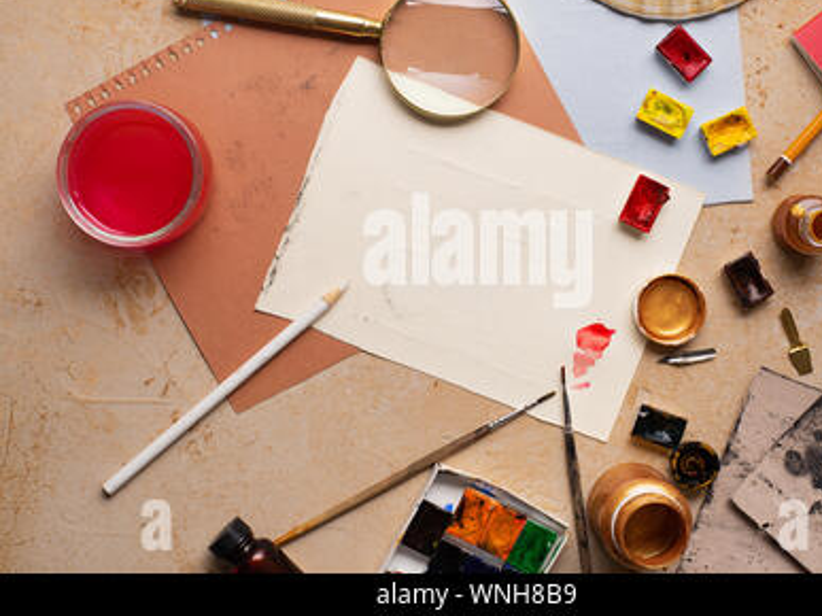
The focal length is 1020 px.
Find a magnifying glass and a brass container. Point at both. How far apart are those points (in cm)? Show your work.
Magnifying glass: at (415, 37), depth ~ 54.7 cm
Brass container: at (640, 517), depth ~ 53.6 cm
Offset across the image ~ 28.0 cm
Depth offset = 54.7 - 53.6 = 1.1 cm
Distance = sqrt(offset across the image**2 + depth offset**2) = sqrt(28.0**2 + 1.1**2) = 28.0 cm
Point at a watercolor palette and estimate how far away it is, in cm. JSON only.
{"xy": [474, 532], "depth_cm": 54.1}
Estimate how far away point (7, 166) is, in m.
0.549
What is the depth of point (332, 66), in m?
0.552
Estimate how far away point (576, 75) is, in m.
0.557
